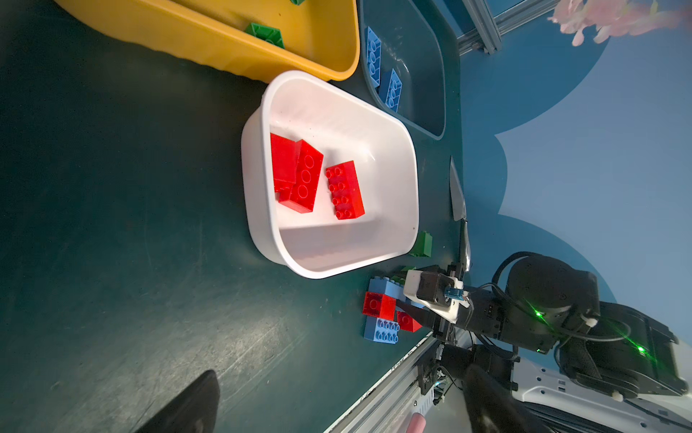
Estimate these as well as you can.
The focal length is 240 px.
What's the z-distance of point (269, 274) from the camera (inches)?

9.7 inches

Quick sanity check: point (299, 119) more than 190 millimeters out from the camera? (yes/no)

yes

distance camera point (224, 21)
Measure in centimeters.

21.3 centimeters

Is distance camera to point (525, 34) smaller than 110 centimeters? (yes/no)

yes

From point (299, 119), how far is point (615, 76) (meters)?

0.745 meters

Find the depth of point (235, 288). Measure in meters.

0.222 meters

